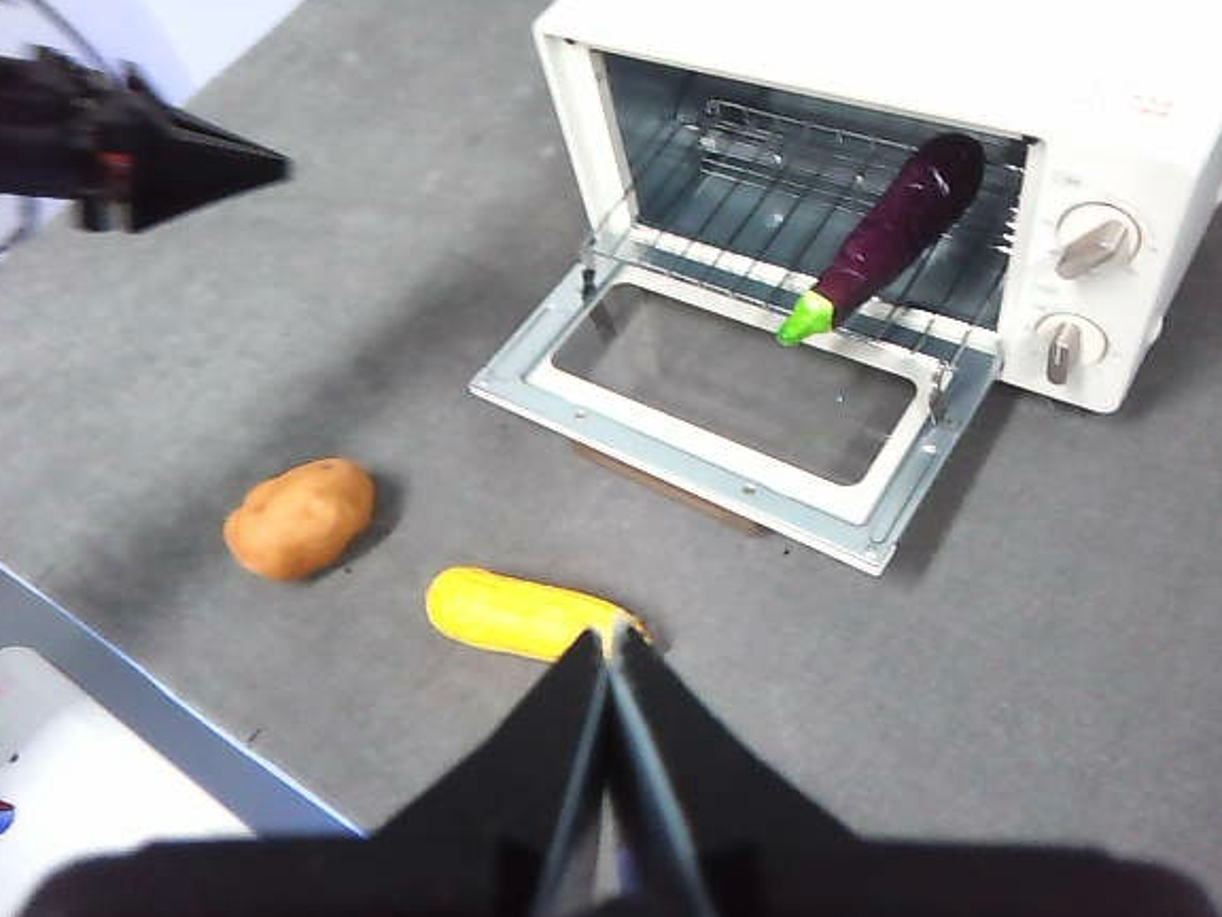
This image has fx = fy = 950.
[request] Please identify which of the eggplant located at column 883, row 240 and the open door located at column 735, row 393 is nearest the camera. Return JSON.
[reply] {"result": "eggplant"}
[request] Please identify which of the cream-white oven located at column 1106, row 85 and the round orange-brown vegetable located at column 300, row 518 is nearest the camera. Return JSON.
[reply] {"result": "cream-white oven"}
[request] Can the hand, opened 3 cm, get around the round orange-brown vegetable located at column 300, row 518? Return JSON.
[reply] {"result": false}
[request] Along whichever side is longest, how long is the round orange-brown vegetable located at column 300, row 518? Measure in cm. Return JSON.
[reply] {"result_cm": 9.5}
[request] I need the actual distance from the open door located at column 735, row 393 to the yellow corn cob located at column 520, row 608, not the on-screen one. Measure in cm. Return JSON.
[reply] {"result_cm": 21.3}
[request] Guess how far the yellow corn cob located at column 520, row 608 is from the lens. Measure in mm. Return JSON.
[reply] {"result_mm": 533}
